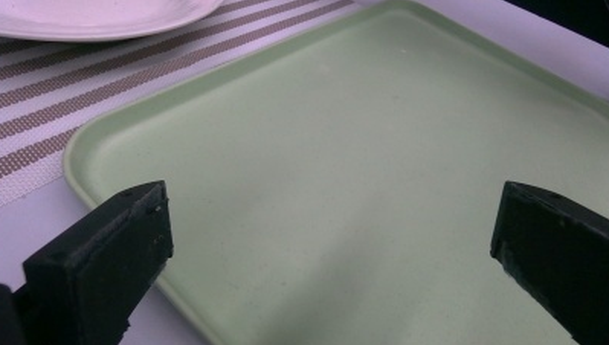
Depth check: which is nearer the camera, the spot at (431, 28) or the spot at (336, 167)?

The spot at (336, 167)

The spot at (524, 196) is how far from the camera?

8 cm

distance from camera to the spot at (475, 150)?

24 cm

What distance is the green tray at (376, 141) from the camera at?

22 cm

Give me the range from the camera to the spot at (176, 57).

24 cm

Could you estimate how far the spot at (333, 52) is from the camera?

28 cm

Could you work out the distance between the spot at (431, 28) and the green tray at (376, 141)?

21 cm

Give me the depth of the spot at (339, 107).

24 cm

